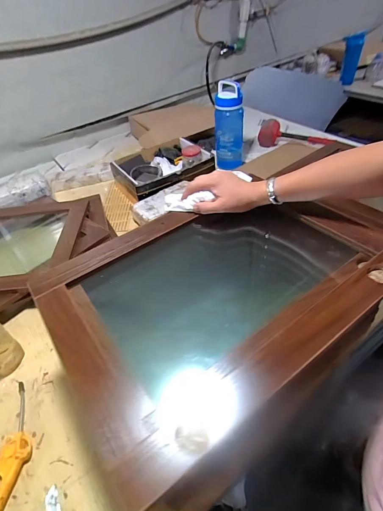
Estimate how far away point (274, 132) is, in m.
1.211
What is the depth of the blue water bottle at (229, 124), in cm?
109.7
